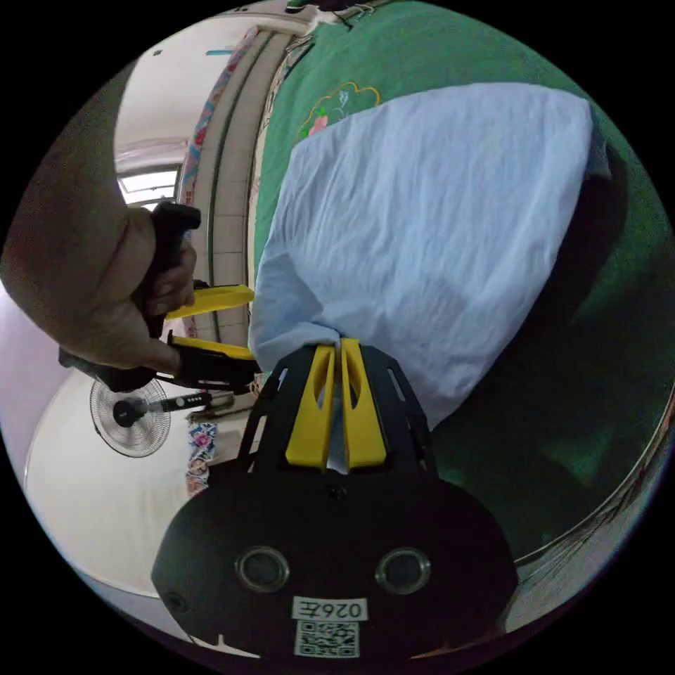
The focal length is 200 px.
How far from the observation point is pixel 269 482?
0.157 ft
